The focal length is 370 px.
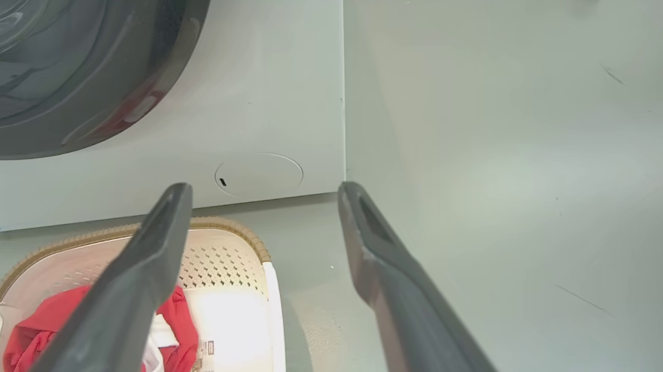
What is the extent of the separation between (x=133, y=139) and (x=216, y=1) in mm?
185

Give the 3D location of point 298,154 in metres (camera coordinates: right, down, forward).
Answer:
(-0.040, -0.037, 0.436)

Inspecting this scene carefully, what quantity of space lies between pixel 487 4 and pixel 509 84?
9.88 inches

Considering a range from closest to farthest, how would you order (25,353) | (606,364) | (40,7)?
(40,7) < (25,353) < (606,364)

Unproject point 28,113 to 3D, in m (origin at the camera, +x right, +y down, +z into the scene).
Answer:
(-0.267, -0.065, 0.292)

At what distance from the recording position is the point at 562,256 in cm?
47.5

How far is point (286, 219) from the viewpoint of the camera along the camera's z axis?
529mm

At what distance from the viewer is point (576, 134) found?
58.2 centimetres

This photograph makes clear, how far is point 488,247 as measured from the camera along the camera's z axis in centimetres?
48.6

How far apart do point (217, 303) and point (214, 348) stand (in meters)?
0.053

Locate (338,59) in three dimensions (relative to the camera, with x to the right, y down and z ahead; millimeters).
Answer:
(5, -114, 340)

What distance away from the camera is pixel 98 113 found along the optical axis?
11.93 inches

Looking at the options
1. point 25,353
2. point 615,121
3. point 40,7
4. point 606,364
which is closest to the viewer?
point 40,7

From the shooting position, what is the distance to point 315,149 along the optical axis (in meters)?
0.434

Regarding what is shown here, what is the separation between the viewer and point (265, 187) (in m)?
0.481

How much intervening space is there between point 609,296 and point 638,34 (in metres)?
0.522

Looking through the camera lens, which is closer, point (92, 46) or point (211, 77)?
point (92, 46)

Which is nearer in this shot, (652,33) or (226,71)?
(226,71)

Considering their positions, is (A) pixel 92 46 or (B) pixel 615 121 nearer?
(A) pixel 92 46

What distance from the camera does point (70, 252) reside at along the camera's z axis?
36.8 centimetres

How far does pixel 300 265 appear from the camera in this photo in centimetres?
48.6

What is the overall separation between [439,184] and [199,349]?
1.255ft

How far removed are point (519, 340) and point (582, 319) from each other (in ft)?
0.242
